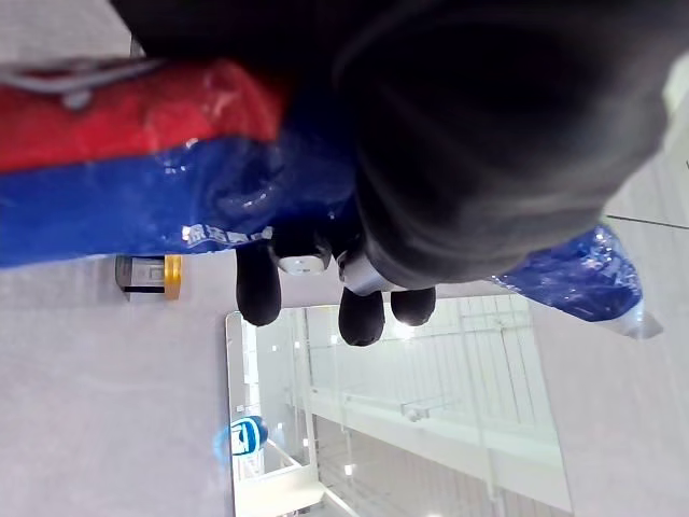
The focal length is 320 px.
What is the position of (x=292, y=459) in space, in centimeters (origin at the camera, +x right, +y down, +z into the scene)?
(-7.2, 22.5, 38.7)

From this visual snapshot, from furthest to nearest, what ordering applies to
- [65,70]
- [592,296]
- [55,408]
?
[55,408] > [592,296] > [65,70]

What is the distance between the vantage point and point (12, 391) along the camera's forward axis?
277 millimetres

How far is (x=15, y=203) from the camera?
61mm

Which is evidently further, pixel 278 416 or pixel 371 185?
pixel 278 416

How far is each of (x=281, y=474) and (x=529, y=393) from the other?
47.8 centimetres

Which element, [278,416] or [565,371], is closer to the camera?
[278,416]

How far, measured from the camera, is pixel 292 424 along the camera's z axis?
15.51 inches

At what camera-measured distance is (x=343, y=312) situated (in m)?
0.14

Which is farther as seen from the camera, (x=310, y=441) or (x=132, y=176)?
(x=310, y=441)

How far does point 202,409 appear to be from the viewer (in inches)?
13.68

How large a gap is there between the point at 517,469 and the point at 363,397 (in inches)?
13.24

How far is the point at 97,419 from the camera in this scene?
0.992 ft

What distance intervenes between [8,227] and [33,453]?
342 millimetres

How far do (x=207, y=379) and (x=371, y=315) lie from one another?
0.30m

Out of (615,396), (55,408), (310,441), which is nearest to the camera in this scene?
(55,408)

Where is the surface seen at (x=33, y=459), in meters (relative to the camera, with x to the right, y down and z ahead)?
(-0.277, 0.163, 0.275)

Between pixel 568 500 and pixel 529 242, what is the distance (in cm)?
79.0

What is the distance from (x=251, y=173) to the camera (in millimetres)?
77

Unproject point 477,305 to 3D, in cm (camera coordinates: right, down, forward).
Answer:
(23.1, 6.5, 60.0)

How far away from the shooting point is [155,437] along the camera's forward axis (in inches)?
12.69

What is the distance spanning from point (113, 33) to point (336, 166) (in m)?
0.46

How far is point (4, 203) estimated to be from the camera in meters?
0.06
